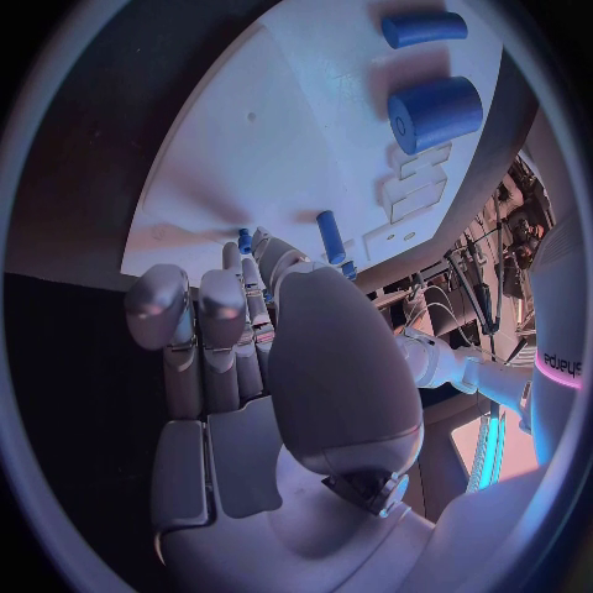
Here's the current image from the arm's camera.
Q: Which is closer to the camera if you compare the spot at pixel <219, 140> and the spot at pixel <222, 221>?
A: spot at pixel <219, 140>
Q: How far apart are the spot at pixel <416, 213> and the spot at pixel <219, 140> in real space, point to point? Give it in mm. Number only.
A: 249
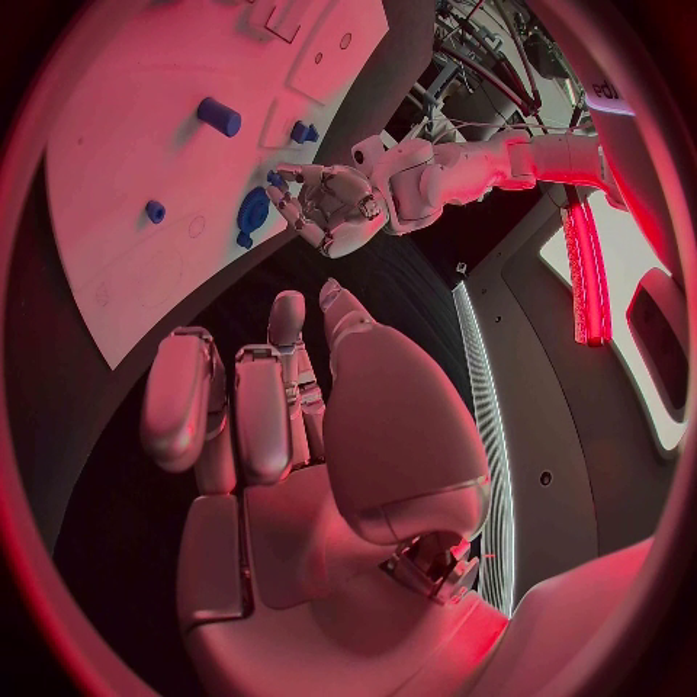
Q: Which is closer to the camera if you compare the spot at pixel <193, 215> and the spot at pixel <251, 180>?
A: spot at pixel <193, 215>
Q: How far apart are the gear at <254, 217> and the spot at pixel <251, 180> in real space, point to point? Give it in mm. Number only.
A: 45
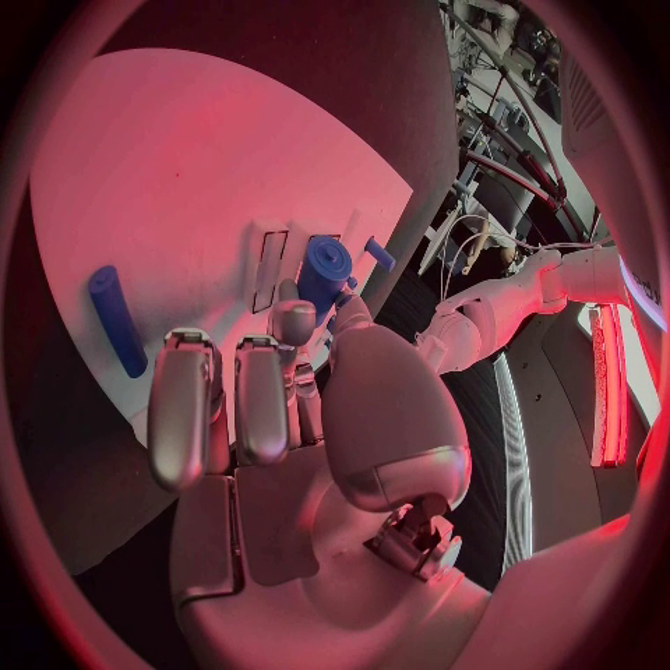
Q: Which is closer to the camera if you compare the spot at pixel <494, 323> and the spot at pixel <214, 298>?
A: spot at pixel <214, 298>
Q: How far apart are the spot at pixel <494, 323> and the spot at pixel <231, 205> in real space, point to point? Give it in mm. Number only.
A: 405
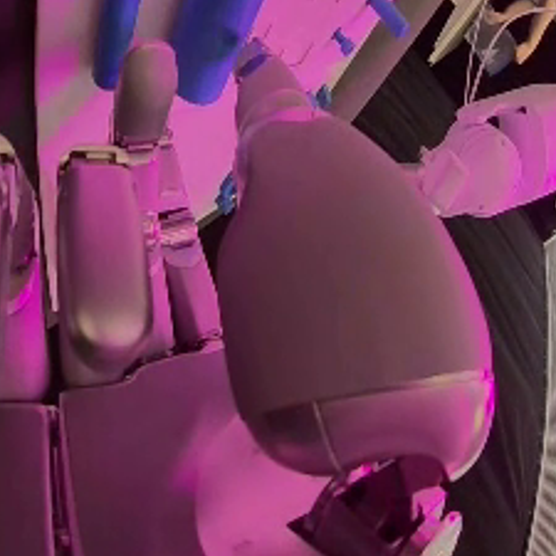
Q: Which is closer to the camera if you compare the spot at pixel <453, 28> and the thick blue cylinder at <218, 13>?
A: thick blue cylinder at <218, 13>
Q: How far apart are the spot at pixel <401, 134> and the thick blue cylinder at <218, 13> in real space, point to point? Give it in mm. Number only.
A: 1971
